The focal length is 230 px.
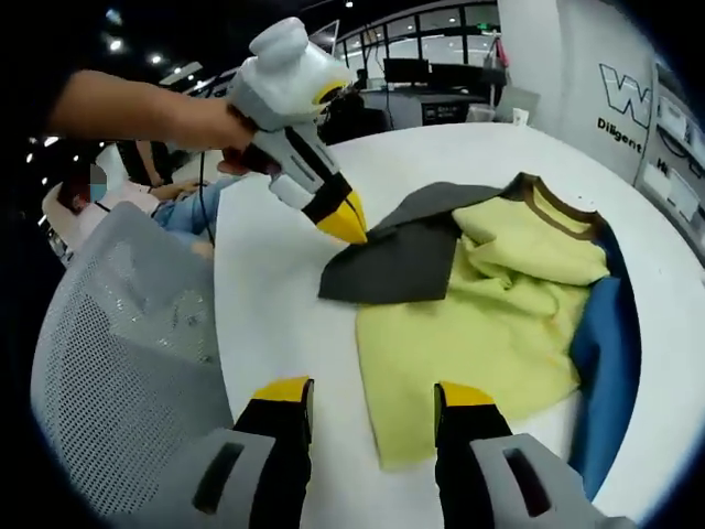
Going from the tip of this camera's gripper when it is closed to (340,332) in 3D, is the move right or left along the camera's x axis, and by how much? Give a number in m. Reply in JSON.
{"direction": "left", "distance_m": 0.031}

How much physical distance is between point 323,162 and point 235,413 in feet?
0.72

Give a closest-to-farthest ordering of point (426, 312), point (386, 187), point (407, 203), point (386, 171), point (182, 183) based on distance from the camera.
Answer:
point (426, 312), point (407, 203), point (386, 187), point (386, 171), point (182, 183)

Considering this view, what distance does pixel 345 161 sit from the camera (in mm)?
415

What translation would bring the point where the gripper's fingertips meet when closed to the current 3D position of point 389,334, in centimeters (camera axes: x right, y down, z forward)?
(0.6, -1.2, 4.1)

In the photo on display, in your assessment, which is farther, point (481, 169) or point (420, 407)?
point (481, 169)

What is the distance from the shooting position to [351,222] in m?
0.18

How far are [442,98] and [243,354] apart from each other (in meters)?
2.35

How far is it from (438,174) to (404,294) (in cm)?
25.5

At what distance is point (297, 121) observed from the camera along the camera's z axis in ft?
0.49

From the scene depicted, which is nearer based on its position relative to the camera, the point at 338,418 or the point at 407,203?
the point at 338,418

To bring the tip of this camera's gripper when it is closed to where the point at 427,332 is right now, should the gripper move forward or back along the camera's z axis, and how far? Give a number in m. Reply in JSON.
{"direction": "forward", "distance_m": 0.038}

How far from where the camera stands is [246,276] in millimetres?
232

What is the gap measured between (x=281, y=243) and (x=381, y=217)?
12.3cm

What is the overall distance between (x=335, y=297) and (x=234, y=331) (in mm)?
102

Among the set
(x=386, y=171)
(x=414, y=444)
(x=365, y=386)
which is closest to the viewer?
(x=414, y=444)

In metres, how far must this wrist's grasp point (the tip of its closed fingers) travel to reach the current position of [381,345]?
0.04

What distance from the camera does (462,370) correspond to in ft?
0.47

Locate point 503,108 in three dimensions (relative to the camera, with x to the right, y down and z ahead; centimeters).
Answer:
(131.4, -159.5, 149.3)

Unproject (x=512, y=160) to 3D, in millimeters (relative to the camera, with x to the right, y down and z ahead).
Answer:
(318, -251, 386)

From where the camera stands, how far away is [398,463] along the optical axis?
0.11 meters

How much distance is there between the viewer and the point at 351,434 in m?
0.12

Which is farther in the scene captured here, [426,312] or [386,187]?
[386,187]

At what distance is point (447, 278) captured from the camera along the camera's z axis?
0.585ft

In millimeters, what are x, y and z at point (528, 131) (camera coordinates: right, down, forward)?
(632, -562, 610)

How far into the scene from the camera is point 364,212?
28.4cm

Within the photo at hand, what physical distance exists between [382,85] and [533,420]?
287.5cm
